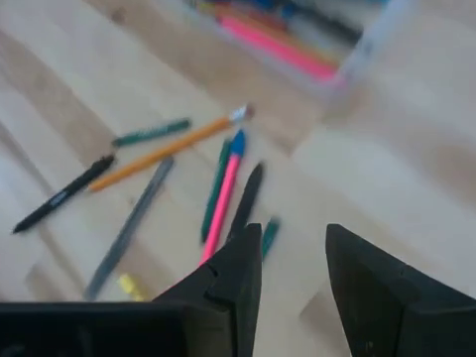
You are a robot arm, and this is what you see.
the grey pen at <114, 256> offset from the fingertips along pointing direction ... 15.4 centimetres
wrist-cam end effector alignment to the grey pen at <114, 256> ... 14.7 centimetres to the left; 11.1 centimetres down
the green Marker at <179, 125> forward distance from tips along the tool axis ... 19.9 centimetres
the green Marker at <179, 125> left-right offset from the jaws ... 8.8 centimetres to the left
the pink pen at <237, 149> horizontal offset from tool tip ... 3.3 centimetres to the left
